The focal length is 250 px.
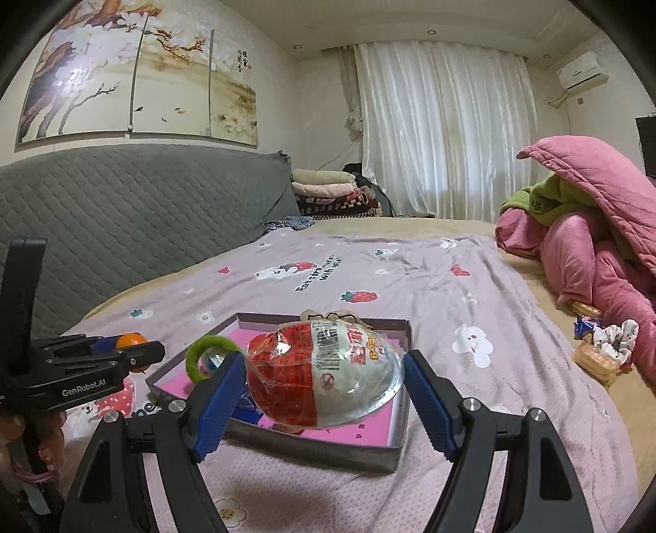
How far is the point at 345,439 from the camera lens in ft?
0.649

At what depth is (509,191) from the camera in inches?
83.24

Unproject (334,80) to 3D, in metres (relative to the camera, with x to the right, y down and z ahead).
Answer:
(0.108, -2.487, 2.272)

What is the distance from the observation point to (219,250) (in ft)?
3.697

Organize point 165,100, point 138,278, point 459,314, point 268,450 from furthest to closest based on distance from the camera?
1. point 165,100
2. point 138,278
3. point 459,314
4. point 268,450

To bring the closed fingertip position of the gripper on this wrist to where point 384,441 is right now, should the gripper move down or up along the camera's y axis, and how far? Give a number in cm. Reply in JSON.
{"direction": "down", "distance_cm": 10.0}

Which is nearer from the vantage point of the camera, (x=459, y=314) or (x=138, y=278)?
(x=459, y=314)

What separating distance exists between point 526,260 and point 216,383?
89.4 centimetres

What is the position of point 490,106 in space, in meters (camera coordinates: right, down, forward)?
(1.827, -2.003, 1.788)

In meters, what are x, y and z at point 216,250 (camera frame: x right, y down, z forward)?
(-0.518, -0.172, 1.110)

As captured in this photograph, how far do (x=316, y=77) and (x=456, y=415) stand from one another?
3449 millimetres

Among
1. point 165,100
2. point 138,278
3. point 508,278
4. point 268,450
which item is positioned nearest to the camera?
point 268,450

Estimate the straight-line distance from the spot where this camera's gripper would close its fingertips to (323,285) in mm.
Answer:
470

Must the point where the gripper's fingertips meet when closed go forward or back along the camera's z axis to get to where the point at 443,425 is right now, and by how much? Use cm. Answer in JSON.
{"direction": "back", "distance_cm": 6.3}

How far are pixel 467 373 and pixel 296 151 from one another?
2787 millimetres

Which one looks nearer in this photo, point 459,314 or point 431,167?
point 459,314

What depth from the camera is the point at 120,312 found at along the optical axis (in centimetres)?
50.2

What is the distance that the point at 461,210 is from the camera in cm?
237.4

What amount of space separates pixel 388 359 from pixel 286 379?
4.5 cm

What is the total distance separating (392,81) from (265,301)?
2.918m

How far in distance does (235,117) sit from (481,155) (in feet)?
8.026

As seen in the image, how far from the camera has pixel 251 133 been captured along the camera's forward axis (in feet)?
5.553

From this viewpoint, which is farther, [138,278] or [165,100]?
[165,100]

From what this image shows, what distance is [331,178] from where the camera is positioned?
1.896m

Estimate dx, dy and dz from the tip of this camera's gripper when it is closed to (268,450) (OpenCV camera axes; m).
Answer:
(-0.054, 0.115, 0.065)

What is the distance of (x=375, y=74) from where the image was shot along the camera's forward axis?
206.2cm

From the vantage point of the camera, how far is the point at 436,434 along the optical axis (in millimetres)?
70
